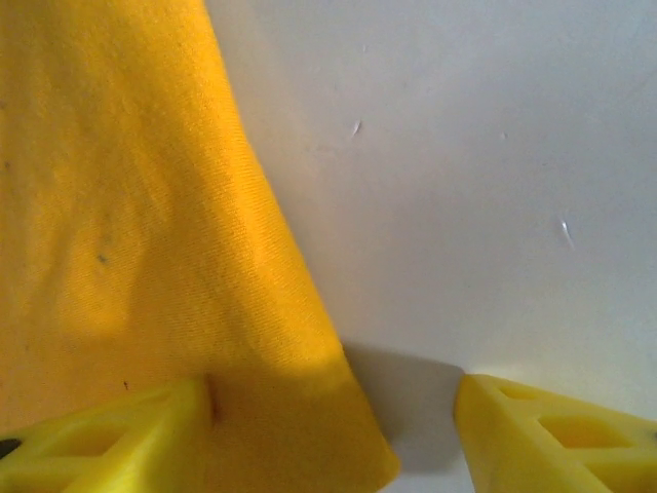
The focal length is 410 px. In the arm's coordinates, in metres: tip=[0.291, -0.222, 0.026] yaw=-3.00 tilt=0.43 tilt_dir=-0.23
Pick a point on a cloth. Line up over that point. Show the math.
Cloth: at (154, 269)
Going straight down, the gripper lands at: (335, 396)
Gap right in the picture ≈ -0.044 m
Gap up in the picture ≈ 0.029 m
Picture right, in the arm's axes = (cos(yaw), sin(yaw)) = (cos(-3.00), sin(-3.00)) = (-0.990, -0.141)
Picture up, in the arm's axes = (-sin(yaw), cos(yaw)) = (0.141, -0.990)
Move = gap right * picture right + gap up * picture up = -0.044 * (-0.990, -0.141) + 0.029 * (0.141, -0.990) = (0.048, -0.023) m
New position = tip + move = (0.291, -0.222) + (0.048, -0.023) = (0.339, -0.245) m
Length of the move = sqrt(0.048^2 + (-0.023)^2) = 0.053 m
Lined up before moving (within 0.02 m)? 0.053 >= 0.02, so no
